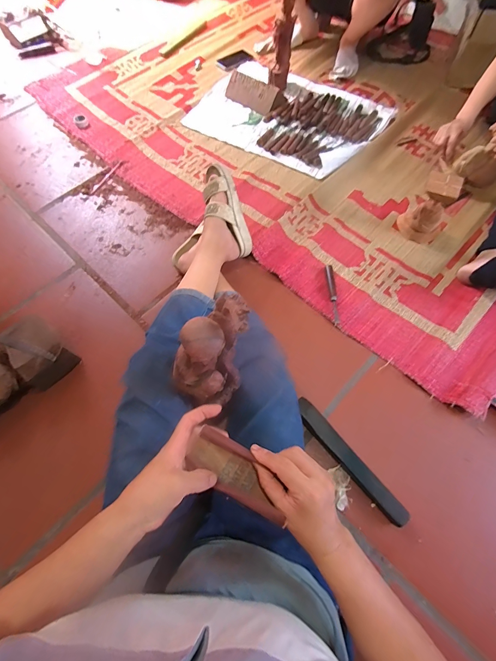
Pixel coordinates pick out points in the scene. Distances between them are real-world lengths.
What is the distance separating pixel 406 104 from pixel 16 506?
168.2cm

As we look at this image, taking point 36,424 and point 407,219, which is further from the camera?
point 407,219

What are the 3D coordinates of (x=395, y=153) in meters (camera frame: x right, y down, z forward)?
(0.497, -0.598, 1.068)

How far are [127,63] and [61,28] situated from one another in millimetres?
360

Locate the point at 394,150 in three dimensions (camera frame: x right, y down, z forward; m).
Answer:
(0.497, -0.610, 1.072)

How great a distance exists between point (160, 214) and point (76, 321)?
0.42 metres

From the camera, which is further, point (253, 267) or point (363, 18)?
point (363, 18)

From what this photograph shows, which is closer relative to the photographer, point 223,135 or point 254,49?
point 223,135

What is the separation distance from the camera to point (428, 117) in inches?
45.43

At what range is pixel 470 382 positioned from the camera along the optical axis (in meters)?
0.73

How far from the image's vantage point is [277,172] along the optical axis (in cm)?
103.7

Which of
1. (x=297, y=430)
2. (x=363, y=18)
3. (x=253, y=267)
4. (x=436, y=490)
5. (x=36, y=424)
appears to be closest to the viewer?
(x=297, y=430)

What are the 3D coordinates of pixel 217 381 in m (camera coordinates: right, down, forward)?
(-0.042, 0.070, 0.435)

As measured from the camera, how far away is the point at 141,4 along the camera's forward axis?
1519 mm

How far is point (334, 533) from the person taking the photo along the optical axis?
0.34 metres

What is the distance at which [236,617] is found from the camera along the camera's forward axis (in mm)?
263

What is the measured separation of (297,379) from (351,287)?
0.30 m

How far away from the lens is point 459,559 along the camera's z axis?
23.82 inches

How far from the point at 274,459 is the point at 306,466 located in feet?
0.12

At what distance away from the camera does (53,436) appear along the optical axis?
724 mm

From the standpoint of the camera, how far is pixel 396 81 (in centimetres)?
125.5

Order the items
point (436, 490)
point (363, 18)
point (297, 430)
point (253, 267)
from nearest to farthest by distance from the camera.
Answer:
point (297, 430) < point (436, 490) < point (253, 267) < point (363, 18)

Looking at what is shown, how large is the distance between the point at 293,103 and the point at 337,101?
0.566 feet
